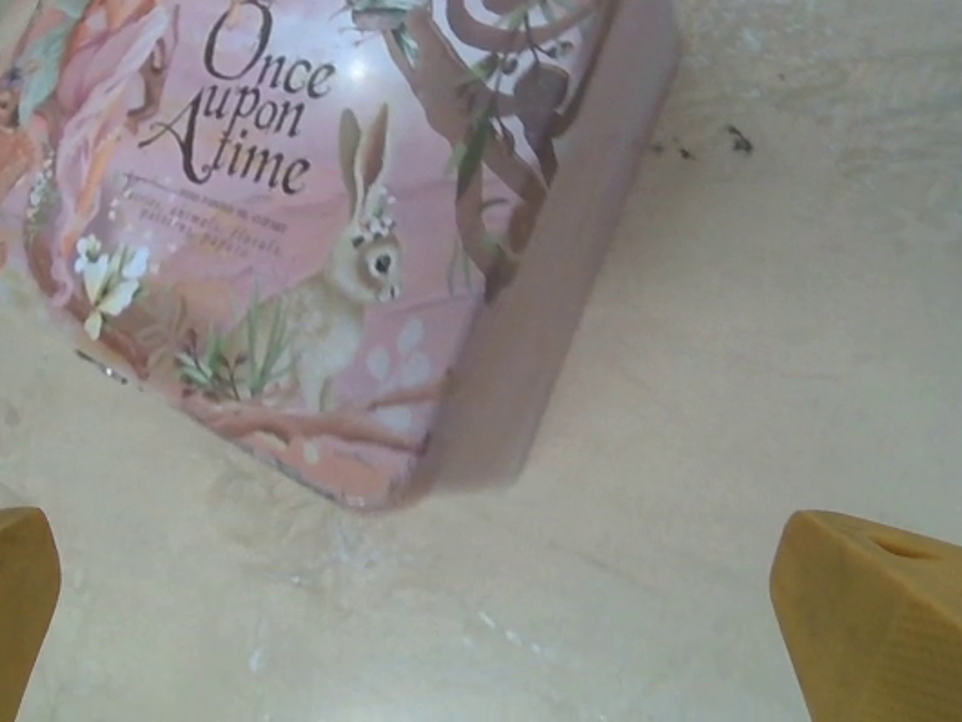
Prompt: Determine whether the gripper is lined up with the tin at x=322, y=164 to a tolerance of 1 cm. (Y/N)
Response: N.

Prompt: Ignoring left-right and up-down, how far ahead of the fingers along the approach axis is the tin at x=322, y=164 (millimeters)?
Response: 120 mm.

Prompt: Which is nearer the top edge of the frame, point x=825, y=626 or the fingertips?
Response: The fingertips.

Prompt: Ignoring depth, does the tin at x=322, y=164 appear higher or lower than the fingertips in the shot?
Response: Higher.

